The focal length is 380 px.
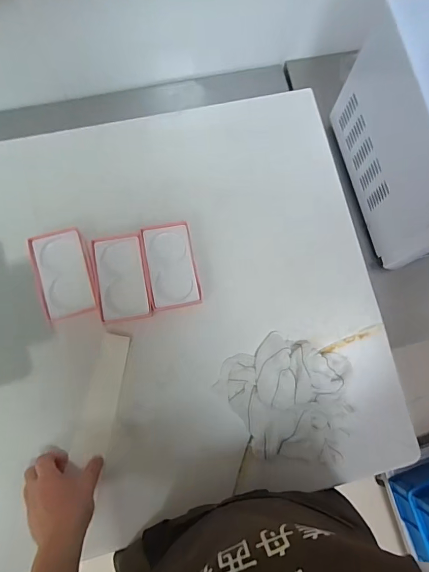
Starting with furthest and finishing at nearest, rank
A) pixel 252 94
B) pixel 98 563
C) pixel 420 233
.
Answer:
pixel 252 94 → pixel 98 563 → pixel 420 233

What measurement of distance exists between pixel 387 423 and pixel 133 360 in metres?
0.440

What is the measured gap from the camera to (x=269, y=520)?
352 millimetres

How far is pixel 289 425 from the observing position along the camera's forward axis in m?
0.603

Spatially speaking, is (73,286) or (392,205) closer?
(392,205)

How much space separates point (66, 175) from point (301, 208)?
41.1 centimetres

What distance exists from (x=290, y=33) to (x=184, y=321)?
578mm

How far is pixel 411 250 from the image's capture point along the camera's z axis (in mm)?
585

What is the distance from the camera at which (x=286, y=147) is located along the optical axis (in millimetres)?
706

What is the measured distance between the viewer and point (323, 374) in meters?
0.610

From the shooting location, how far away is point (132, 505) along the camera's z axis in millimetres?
583

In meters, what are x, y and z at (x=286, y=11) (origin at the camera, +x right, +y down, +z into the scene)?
(0.131, -0.487, 0.705)

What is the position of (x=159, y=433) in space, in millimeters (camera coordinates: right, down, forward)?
(-87, 240, 612)

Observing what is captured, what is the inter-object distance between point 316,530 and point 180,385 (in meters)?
0.342

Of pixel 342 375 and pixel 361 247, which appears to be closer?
pixel 342 375

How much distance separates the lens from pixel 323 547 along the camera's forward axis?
303 mm

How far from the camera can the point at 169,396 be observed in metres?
0.622

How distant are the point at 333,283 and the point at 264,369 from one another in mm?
202

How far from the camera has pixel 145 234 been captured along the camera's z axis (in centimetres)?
66.4

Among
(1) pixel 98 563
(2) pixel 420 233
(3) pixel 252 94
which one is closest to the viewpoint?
(2) pixel 420 233

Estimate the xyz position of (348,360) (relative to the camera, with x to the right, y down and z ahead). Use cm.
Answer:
(23.4, 13.2, 64.1)

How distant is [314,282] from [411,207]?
200 millimetres
